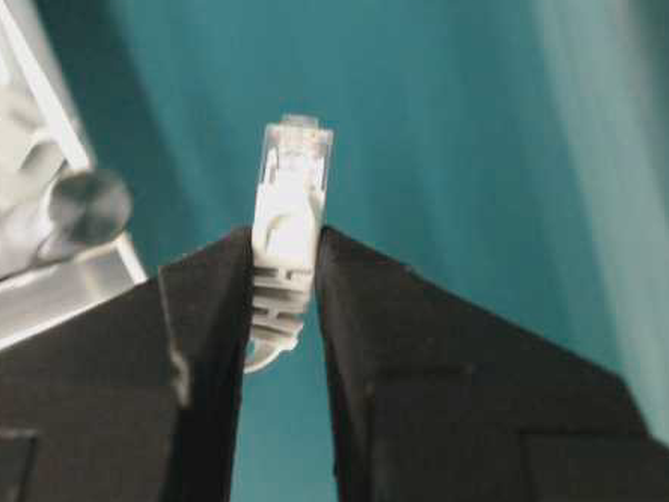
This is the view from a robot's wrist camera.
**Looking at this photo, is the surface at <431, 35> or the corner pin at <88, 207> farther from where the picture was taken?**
It's the surface at <431, 35>.

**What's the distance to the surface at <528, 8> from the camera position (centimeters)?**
Around 25.9 centimeters.

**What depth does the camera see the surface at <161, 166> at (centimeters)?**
Maybe 21.9 centimeters.

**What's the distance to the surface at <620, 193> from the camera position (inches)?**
10.5 inches from the camera.

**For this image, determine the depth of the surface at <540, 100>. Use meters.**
Maybe 0.259 meters.

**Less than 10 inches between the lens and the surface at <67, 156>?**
yes

